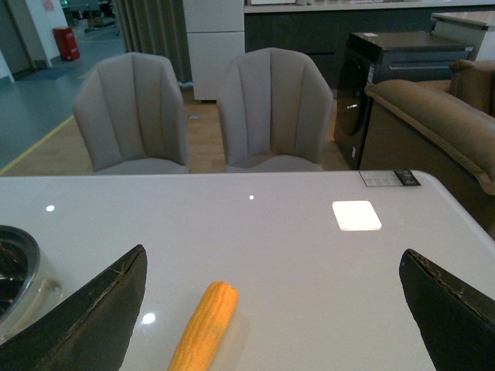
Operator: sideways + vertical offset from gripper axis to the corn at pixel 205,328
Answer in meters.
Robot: Move 0.06 m left and 0.28 m down.
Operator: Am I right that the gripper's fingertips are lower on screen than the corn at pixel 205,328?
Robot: No.
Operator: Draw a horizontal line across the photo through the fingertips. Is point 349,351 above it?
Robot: No.
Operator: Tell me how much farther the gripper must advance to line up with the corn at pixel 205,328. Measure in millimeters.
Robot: Roughly 171 mm.
